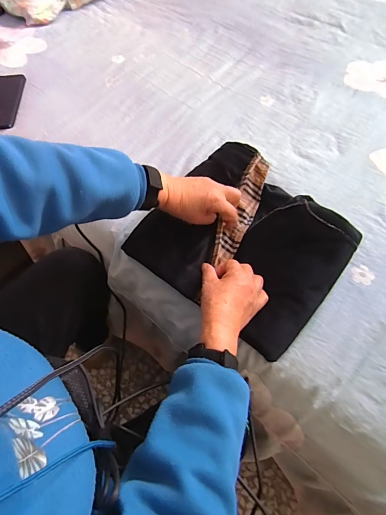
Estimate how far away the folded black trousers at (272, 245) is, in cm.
50.1
